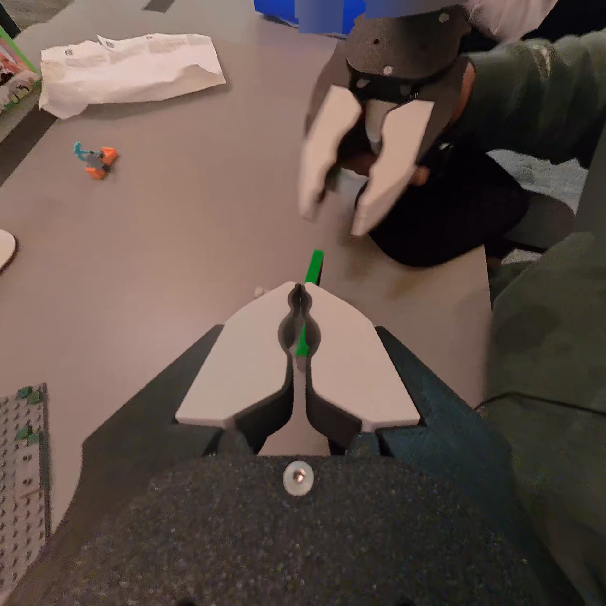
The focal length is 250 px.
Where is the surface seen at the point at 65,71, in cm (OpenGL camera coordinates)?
(-33.2, 32.5, -35.6)

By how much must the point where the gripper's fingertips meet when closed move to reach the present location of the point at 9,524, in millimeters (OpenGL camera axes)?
(-203, -164, -33)

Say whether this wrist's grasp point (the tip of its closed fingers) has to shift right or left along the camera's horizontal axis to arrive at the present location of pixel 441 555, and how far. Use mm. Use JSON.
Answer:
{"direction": "right", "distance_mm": 23}

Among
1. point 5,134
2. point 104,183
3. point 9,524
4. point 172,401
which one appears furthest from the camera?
point 5,134

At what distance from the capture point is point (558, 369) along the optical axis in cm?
15.7

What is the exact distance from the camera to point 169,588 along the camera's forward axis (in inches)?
1.44

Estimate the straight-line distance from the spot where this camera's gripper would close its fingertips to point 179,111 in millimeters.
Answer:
387

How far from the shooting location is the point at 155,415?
0.207ft

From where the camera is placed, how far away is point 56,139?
1.112 ft

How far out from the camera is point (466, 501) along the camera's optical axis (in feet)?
0.154

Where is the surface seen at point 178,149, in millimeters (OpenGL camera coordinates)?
(-163, 201, -333)

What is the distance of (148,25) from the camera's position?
1.572 ft

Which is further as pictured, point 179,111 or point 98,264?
point 179,111

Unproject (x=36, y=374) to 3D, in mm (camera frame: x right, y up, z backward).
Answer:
(-232, -62, -221)

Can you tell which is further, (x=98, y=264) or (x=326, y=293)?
(x=98, y=264)

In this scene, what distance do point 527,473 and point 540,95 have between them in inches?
12.28

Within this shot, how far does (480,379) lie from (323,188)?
207 mm

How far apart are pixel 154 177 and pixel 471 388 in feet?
1.344

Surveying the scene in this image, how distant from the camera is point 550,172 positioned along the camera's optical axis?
1287 mm

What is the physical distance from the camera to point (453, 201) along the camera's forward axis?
0.274 meters

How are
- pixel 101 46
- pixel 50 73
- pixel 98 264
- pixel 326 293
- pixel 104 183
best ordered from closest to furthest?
pixel 326 293
pixel 98 264
pixel 104 183
pixel 50 73
pixel 101 46

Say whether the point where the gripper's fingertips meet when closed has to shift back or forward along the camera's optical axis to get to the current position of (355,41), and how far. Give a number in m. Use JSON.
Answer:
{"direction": "forward", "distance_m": 0.030}

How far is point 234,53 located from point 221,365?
1.865ft

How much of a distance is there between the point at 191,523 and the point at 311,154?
0.654 feet

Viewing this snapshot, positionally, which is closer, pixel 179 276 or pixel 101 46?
pixel 179 276

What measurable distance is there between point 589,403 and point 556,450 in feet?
0.102

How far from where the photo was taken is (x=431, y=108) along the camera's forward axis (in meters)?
0.161
